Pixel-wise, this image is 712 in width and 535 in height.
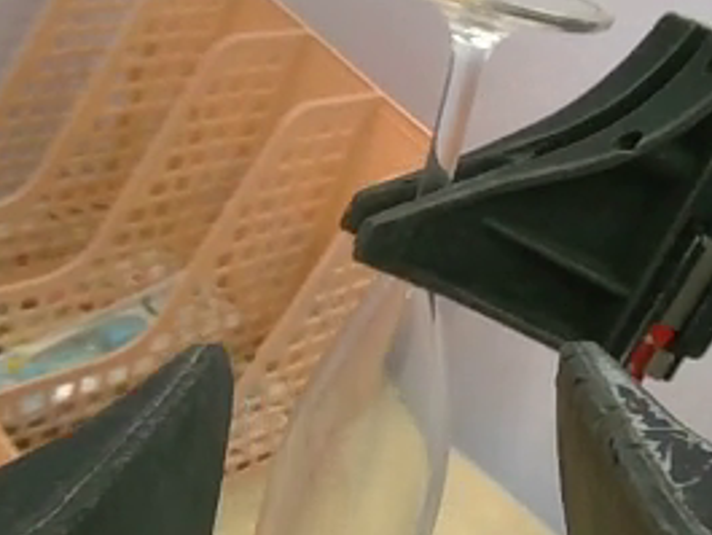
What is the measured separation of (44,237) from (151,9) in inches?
7.82

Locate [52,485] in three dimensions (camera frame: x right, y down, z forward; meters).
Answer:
(-0.026, 0.019, 0.095)

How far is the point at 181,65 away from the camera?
796mm

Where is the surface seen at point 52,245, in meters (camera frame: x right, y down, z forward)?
(-0.233, -0.018, 0.831)

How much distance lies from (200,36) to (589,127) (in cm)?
54.0

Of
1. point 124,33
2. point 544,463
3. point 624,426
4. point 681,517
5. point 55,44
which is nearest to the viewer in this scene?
point 681,517

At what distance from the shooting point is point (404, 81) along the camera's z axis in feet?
2.819

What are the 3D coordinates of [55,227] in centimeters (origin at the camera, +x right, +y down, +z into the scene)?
(-22.8, -3.2, 81.8)

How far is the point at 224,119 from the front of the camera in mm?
748

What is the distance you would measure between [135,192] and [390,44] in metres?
0.255

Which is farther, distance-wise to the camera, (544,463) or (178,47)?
(544,463)

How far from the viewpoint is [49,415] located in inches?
27.53

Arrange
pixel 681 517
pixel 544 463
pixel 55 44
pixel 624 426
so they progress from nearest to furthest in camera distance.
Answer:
pixel 681 517 < pixel 624 426 < pixel 55 44 < pixel 544 463

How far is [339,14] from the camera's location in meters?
0.881

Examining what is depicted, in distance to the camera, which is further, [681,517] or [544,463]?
[544,463]

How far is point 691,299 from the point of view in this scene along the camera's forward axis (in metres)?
0.289

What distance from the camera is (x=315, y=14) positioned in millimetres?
898

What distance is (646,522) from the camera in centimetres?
8.8

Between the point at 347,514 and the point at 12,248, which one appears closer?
the point at 347,514

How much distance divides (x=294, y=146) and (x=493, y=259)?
401 millimetres

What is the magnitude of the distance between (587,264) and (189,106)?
18.43 inches

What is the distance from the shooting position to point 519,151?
0.989ft

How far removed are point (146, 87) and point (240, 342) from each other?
0.665 ft
